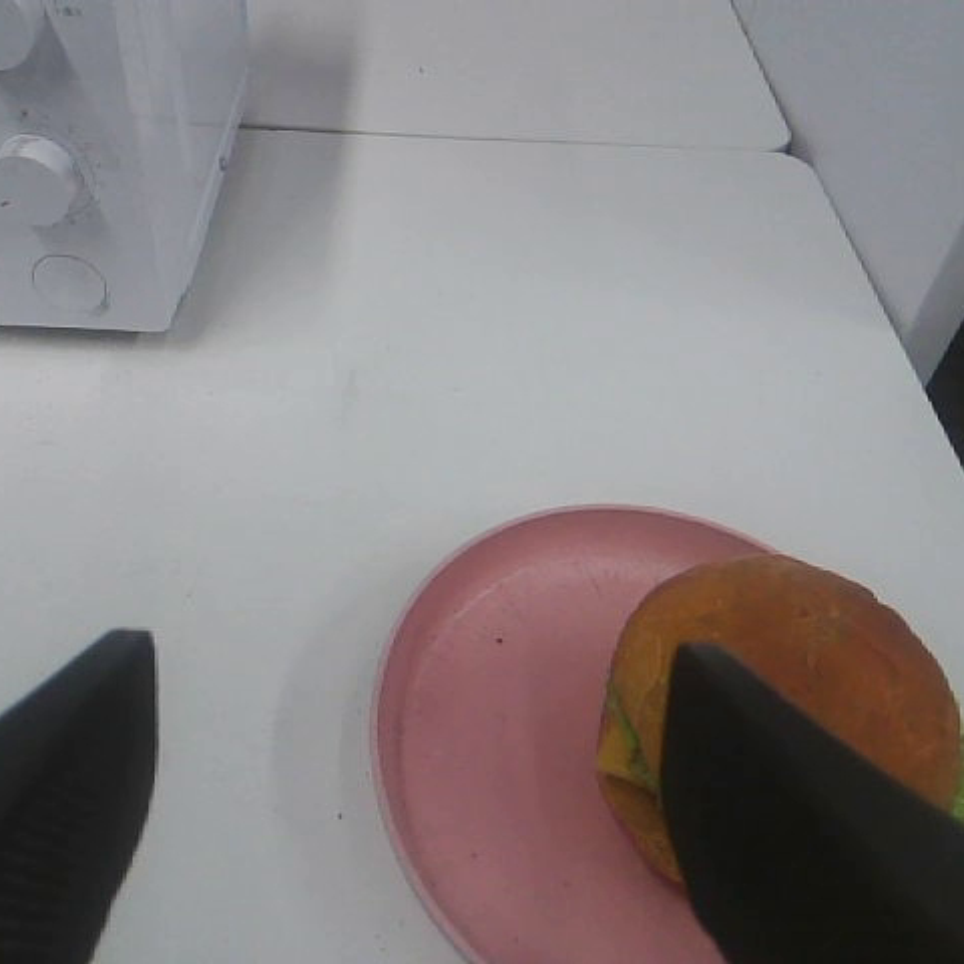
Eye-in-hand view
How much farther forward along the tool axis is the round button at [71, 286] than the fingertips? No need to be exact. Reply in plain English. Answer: In the gripper's forward direction, the gap from the tips to the round button at [71, 286] measures 40 centimeters.
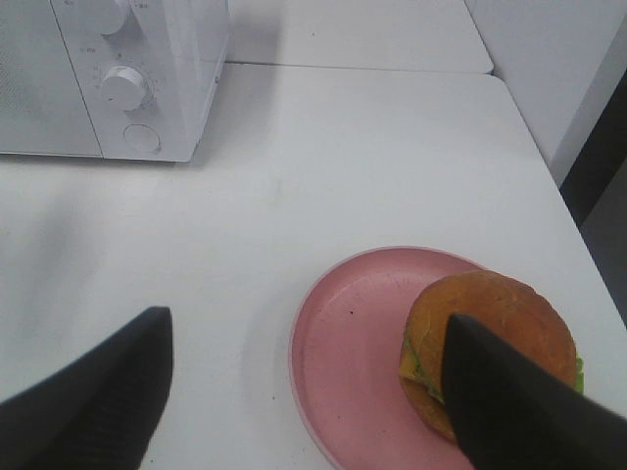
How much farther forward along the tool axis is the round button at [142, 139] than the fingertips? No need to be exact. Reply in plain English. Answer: In the gripper's forward direction, the gap from the tips to the round button at [142, 139] measures 40 centimeters.
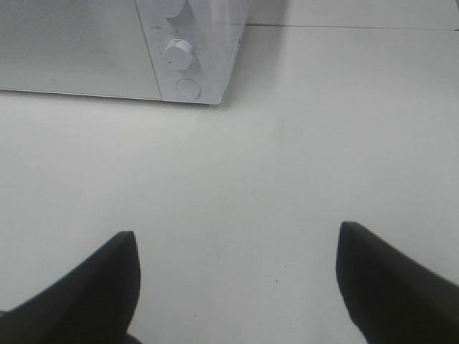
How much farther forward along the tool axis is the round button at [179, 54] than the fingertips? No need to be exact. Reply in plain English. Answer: In the gripper's forward direction, the gap from the tips to the round button at [179, 54] measures 38 centimeters.
